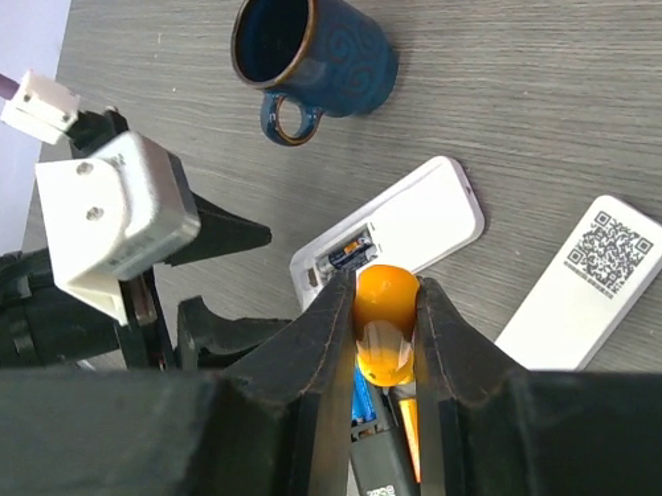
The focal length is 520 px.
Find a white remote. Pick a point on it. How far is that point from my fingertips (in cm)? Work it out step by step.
Where the fingertips would meet: pixel (385, 284), depth ~ 14.9 cm
White remote: pixel (612, 255), depth ~ 21.2 cm
Forward = object depth - fingertip depth = 21.2 - 14.9 = 6.3 cm
Right of the fingertips ~ 9.2 cm
Down from the fingertips ~ -0.4 cm
Straight-line distance = sqrt(forward**2 + right**2 + down**2) = sqrt(6.3**2 + 9.2**2 + (-0.4)**2) = 11.2 cm
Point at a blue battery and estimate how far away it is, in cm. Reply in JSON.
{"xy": [364, 408], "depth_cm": 29.1}
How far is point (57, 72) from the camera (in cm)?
64.0
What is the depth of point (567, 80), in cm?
25.2
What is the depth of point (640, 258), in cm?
20.6
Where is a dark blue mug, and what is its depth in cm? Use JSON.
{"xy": [306, 49], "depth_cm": 25.2}
